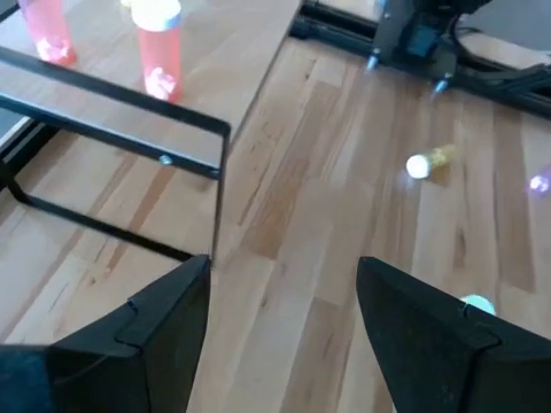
I need to know: is pixel (235, 283) over 200 mm from the camera?
a. No b. Yes
b
If I drew a straight line from pixel (246, 235) to pixel (451, 158), how long would it be?
a. 197 mm b. 287 mm
b
For pixel (451, 158) and pixel (241, 30), whose distance to the camera is larger?
a. pixel (451, 158) b. pixel (241, 30)
a
Depth of pixel (338, 192) from the viewer?
a. 421 mm b. 853 mm c. 1728 mm
a
Can you estimate how far pixel (37, 20) is from pixel (235, 283)?
a. 249 mm b. 401 mm
a
Can you tell how far pixel (246, 235) is from the camera?
a. 370 mm b. 125 mm c. 73 mm d. 215 mm
a
Okay, pixel (37, 20) versus pixel (420, 327): which one's closer to the camera?
a. pixel (420, 327) b. pixel (37, 20)
a
